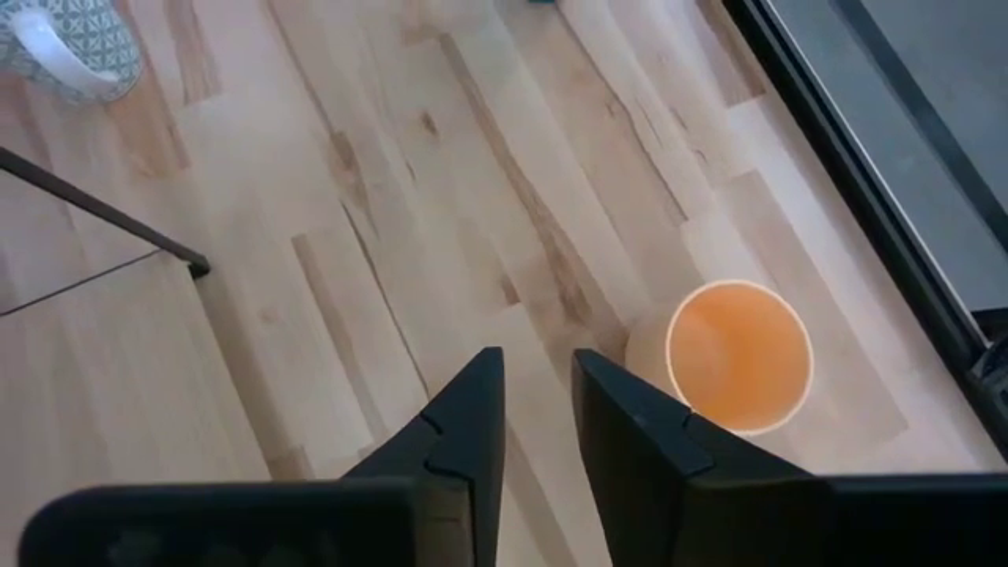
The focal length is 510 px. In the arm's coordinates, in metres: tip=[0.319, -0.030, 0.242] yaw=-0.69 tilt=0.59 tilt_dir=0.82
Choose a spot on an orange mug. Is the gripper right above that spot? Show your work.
Orange mug: at (737, 355)
Where the gripper would land: (502, 391)
Offset right in the image ≈ 0.156 m
Offset up in the image ≈ 0.024 m
Image right, in the arm's axes = (cos(yaw), sin(yaw)) = (cos(-0.69), sin(-0.69)) = (0.771, -0.637)
Image up, in the arm's axes = (-sin(yaw), cos(yaw)) = (0.637, 0.771)
Move = offset right × image right + offset up × image up = 0.156 × (0.771, -0.637) + 0.024 × (0.637, 0.771) = (0.136, -0.081) m
Goal = tip + move = (0.319, -0.030) + (0.136, -0.081) = (0.455, -0.111) m
Length of the move = √(0.136² + (-0.081)²) = 0.158 m
Lined up (within 0.02 m)? 0.158 ≥ 0.02, so no
